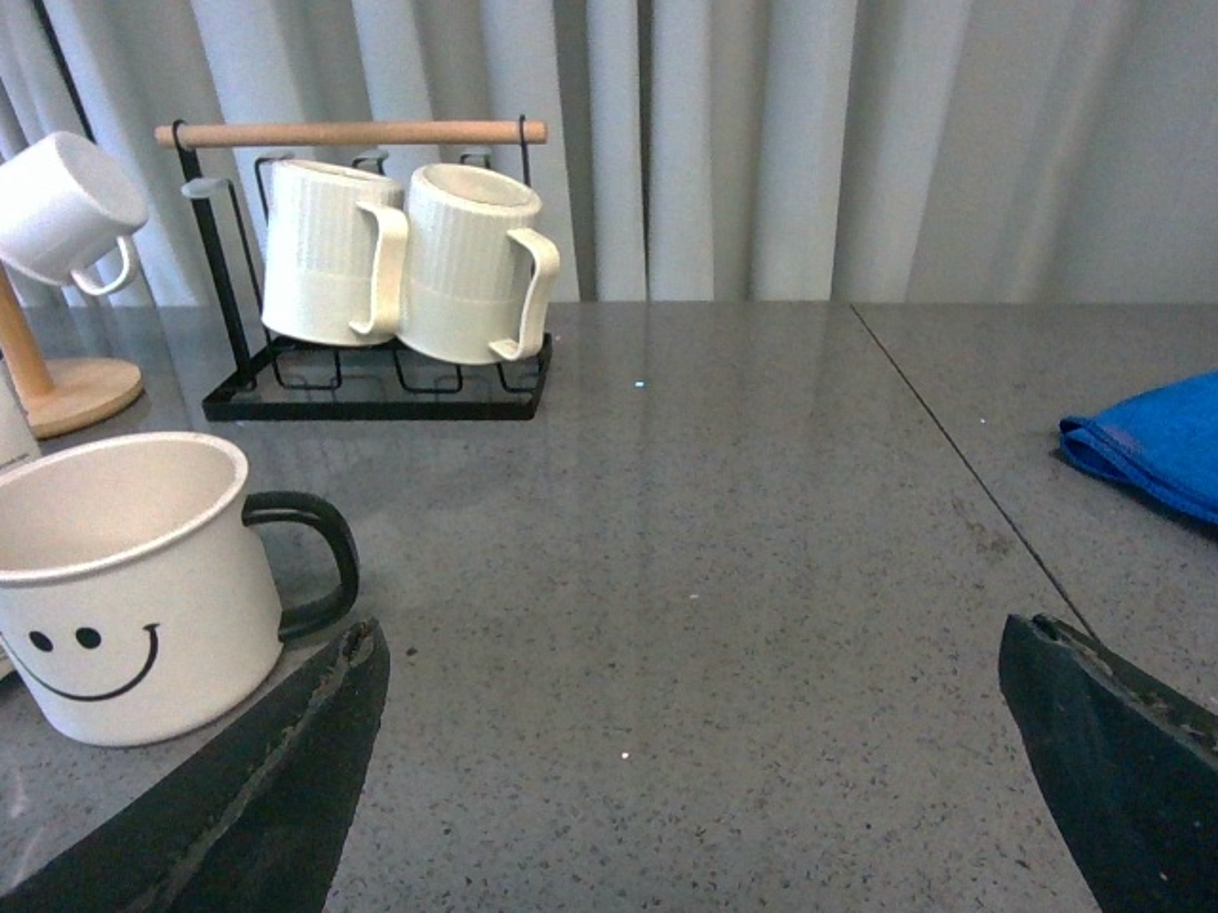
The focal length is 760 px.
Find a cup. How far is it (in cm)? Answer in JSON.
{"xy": [115, 590], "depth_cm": 23.6}
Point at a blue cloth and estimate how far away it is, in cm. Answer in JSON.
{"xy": [1163, 447], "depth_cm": 42.4}
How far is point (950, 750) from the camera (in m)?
0.274
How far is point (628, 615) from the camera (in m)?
0.337
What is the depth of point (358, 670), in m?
0.090
